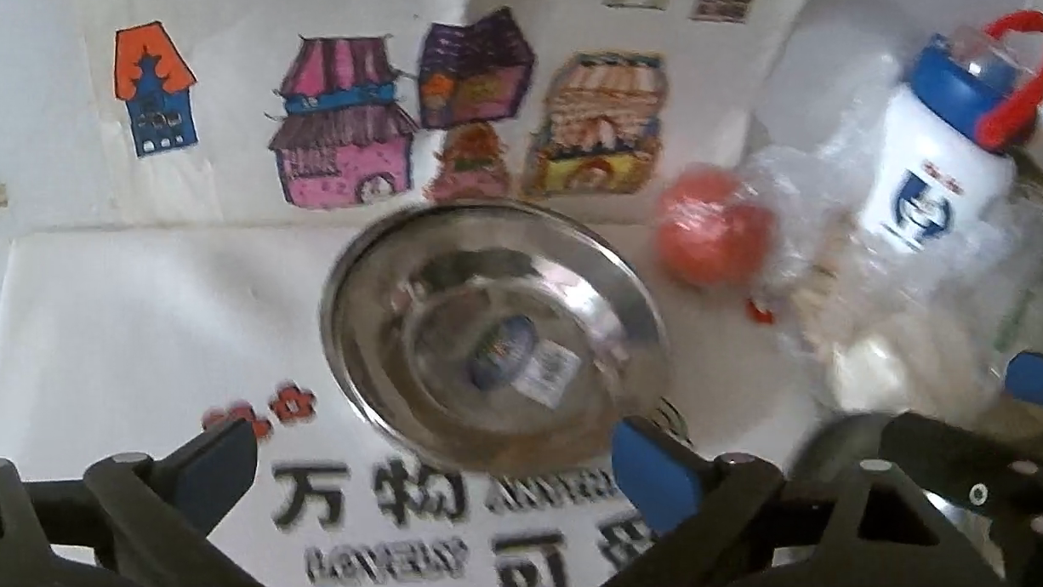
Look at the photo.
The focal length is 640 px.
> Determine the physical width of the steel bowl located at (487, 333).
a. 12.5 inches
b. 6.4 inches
b. 6.4 inches
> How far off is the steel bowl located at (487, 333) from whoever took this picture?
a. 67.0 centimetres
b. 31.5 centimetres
b. 31.5 centimetres
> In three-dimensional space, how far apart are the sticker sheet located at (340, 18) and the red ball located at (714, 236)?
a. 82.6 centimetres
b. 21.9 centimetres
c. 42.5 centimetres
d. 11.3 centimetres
b. 21.9 centimetres
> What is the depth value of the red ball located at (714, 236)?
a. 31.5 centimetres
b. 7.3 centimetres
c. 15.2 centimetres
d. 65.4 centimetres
a. 31.5 centimetres
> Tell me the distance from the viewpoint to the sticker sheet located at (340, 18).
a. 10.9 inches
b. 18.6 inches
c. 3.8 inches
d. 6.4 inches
a. 10.9 inches
